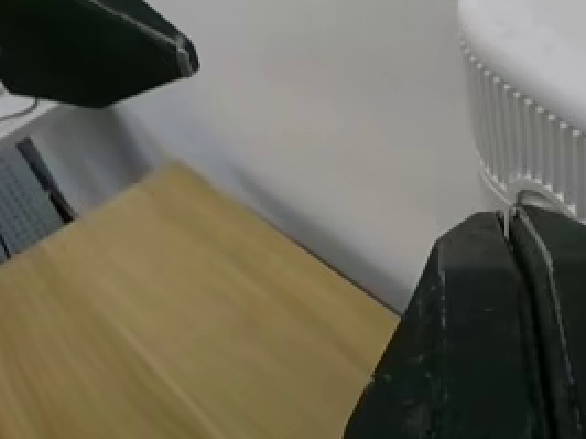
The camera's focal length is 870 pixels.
Q1. I'd like the distance from the camera to the point at (126, 309).
A) 1947 mm
B) 559 mm
C) 847 mm
D) 1285 mm
A1. B

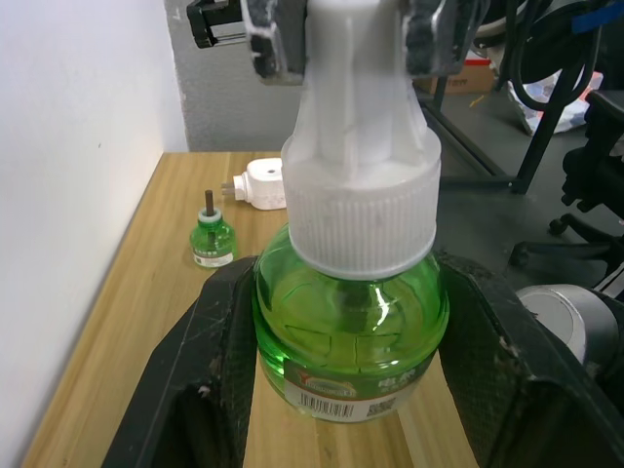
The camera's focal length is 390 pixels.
Q2. I'd like the distance from the camera to the point at (253, 189).
A) 791 mm
B) 108 mm
C) 407 mm
D) 209 mm
A2. C

